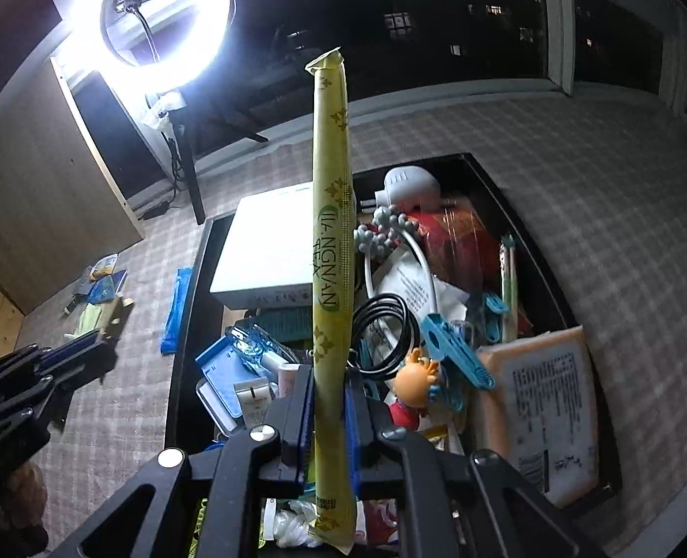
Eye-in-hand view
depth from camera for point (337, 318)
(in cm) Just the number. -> 11.3
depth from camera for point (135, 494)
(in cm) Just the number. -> 4.4
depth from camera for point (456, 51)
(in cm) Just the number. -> 44.9
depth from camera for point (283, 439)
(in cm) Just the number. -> 7.3
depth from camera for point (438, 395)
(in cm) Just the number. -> 14.3
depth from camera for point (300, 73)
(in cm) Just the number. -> 45.5
